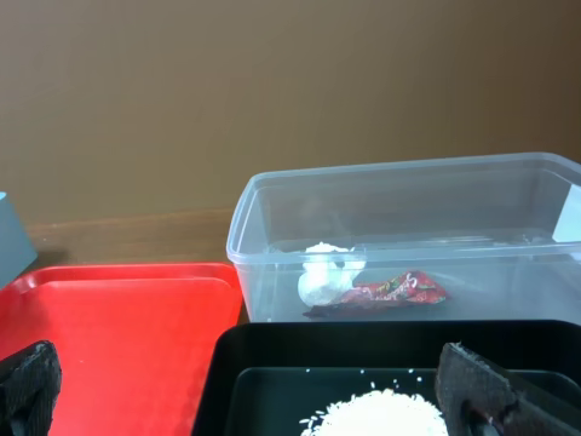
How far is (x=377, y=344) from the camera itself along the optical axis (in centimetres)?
31.7

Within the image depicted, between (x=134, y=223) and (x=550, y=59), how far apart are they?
627 millimetres

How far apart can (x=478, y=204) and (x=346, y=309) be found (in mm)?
224

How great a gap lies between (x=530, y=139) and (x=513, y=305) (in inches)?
15.40

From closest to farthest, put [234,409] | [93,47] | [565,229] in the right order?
1. [234,409]
2. [565,229]
3. [93,47]

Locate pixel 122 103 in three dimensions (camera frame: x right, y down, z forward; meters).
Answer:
(-0.249, -0.170, 0.558)

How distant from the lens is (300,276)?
0.30 meters

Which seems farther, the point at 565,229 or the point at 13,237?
the point at 13,237

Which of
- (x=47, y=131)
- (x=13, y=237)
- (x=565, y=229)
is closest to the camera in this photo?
(x=565, y=229)

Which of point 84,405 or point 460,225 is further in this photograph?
point 460,225

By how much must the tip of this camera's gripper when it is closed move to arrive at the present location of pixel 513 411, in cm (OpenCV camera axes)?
(4.9, -0.1, -2.1)

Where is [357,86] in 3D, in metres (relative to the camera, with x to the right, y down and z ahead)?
(0.092, -0.183, 0.560)

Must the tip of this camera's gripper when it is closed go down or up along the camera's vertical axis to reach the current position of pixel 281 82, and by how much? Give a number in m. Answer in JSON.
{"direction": "up", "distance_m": 0.225}

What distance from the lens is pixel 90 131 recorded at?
1.883 feet

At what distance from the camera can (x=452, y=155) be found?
607mm

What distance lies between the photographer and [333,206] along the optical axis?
453 millimetres

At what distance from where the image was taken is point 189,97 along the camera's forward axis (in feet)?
1.83

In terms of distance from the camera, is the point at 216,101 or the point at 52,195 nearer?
the point at 216,101

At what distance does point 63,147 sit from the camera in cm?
58.3

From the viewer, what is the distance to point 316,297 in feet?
1.00

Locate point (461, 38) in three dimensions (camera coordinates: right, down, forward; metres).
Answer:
(0.222, -0.235, 0.537)

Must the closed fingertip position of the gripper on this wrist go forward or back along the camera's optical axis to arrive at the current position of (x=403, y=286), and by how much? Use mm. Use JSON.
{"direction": "forward", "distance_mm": 200}

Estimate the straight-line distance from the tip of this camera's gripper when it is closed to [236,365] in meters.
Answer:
0.24

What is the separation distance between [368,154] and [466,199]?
192 mm

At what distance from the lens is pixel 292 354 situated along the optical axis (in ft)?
1.06

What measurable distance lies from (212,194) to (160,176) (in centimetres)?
8.8

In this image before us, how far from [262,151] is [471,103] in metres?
0.30
